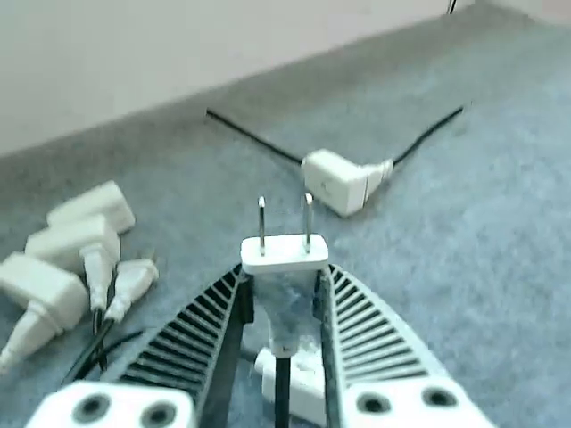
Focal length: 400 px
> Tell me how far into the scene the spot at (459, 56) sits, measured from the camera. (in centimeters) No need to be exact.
It's 48 cm away.
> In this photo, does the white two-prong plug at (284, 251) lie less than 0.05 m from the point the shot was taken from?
nope
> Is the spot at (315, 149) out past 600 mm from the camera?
nope
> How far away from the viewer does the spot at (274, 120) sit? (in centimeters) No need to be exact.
I'd say 39 cm.
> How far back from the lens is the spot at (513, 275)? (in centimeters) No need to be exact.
Depth: 24 cm.
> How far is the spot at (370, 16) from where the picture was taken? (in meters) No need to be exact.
Somewhere near 0.52 m.
